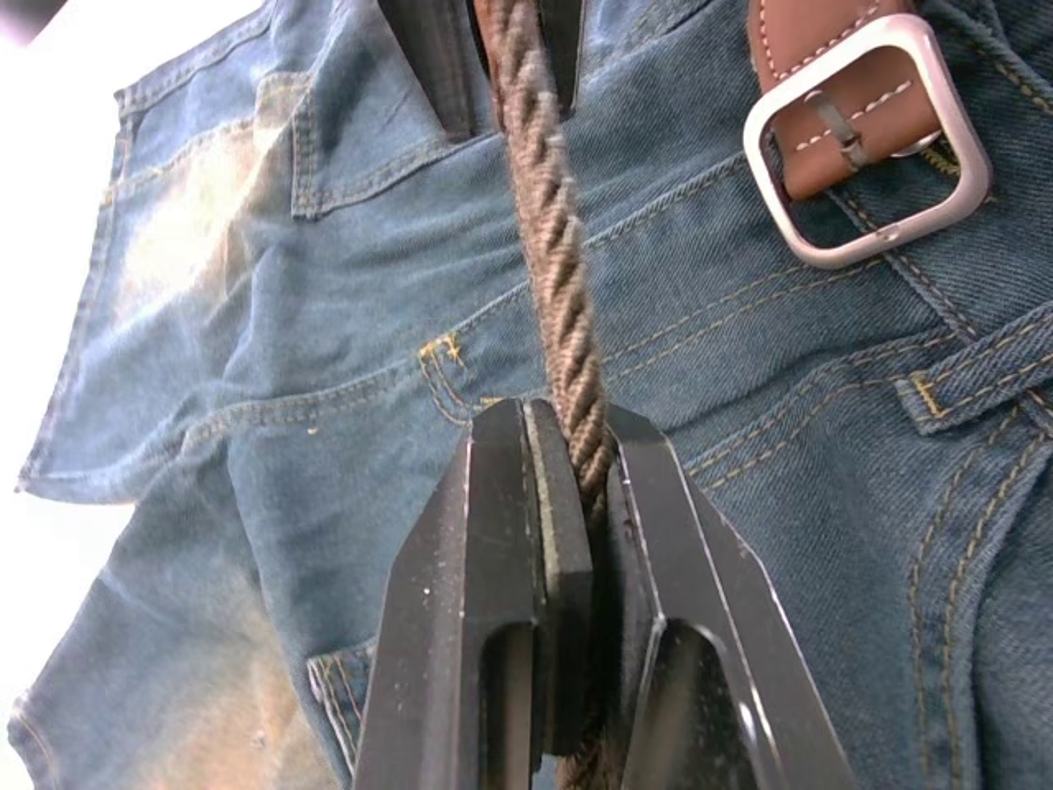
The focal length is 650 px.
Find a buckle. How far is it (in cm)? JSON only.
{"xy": [905, 32], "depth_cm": 13.3}
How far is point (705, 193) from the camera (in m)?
0.183
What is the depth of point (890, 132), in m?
0.138
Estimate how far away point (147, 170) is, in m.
0.368
